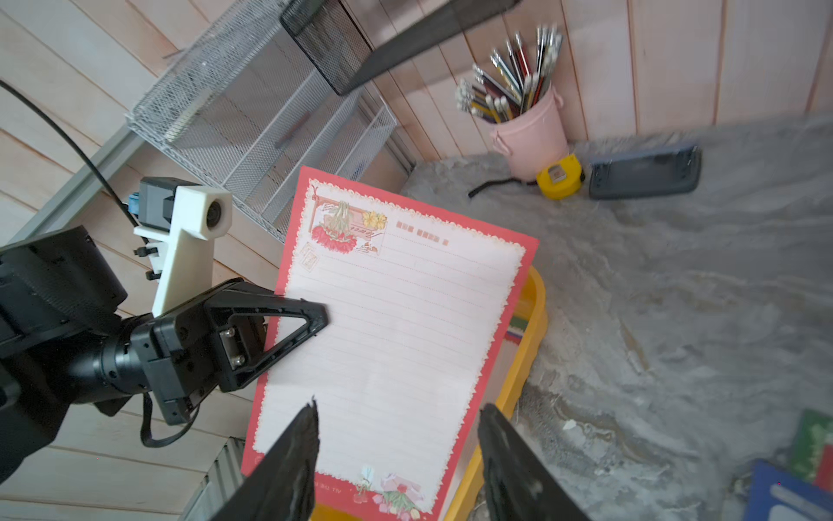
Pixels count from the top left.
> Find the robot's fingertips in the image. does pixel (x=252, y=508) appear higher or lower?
Lower.
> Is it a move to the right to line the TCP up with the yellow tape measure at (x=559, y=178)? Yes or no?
Yes.
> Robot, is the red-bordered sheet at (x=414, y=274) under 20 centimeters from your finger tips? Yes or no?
Yes.
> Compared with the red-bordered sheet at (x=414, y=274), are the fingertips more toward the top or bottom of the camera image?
Bottom.
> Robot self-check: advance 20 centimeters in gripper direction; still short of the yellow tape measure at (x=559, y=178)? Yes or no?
Yes.
